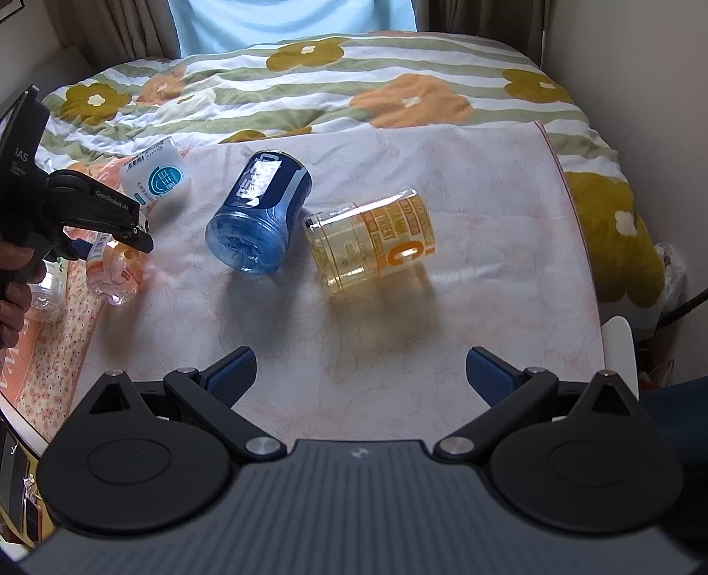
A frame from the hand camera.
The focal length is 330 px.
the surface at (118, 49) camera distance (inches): 38.2
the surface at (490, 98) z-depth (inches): 27.0
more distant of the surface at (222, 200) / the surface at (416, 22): surface at (416, 22)
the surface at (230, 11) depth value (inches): 41.9
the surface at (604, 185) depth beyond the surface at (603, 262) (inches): 2.2
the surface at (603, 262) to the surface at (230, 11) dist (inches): 65.9
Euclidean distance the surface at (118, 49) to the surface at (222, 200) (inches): 62.0
